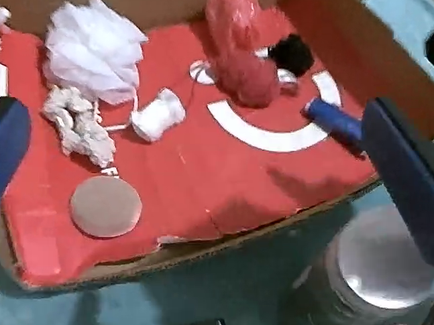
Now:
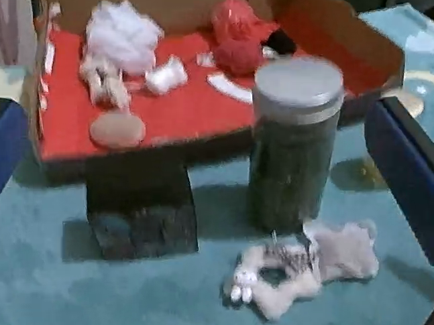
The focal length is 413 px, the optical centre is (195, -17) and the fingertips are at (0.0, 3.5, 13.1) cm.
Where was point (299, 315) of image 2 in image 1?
out of view
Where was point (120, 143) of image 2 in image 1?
[110, 229]
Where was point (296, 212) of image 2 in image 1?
[335, 324]
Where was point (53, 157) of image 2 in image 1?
[31, 283]
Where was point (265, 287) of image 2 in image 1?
out of view
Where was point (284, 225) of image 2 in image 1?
out of view
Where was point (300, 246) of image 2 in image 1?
out of view
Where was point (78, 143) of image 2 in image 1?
[56, 228]
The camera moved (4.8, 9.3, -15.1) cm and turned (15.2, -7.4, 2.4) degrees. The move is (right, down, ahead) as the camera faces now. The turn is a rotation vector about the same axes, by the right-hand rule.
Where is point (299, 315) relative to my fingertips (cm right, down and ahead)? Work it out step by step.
In image 1: out of view, so can't triangulate
Estimated depth ~ 19.1 cm
Right of the camera ~ 6.6 cm
Down from the camera ~ 21.0 cm
Offset = (right, down, depth) - fingertips = (6.6, 21.0, 19.1) - (0.0, 3.5, 13.1) = (6.6, 17.5, 6.0) cm
Between the fingers? no
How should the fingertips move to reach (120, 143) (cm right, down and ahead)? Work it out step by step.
In image 1: (110, 229)
Lens distortion: too large to triangulate
Estimated depth ~ 35.2 cm
Right of the camera ~ -6.8 cm
Down from the camera ~ 14.6 cm
Offset = (right, down, depth) - fingertips = (-6.8, 14.6, 35.2) - (0.0, 3.5, 13.1) = (-6.8, 11.1, 22.1) cm
Between the fingers? no
